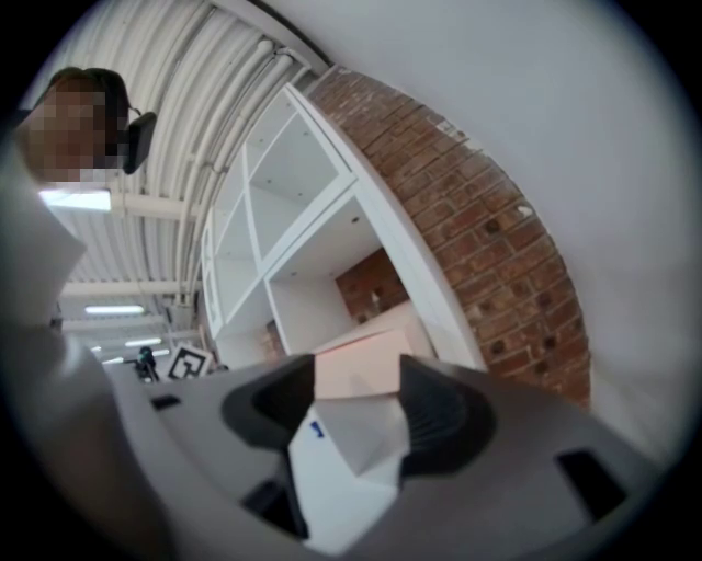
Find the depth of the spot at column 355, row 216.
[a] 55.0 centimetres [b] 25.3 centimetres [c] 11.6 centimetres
[b] 25.3 centimetres
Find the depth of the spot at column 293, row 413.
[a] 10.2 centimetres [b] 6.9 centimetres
[b] 6.9 centimetres
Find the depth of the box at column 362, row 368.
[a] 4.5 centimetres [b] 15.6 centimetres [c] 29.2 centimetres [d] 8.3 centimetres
[b] 15.6 centimetres
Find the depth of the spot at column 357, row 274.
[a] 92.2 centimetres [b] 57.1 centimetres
[b] 57.1 centimetres
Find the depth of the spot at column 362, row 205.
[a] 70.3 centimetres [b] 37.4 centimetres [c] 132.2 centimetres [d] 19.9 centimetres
[d] 19.9 centimetres
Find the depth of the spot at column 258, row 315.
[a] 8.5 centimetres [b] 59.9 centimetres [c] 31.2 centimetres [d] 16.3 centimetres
[b] 59.9 centimetres
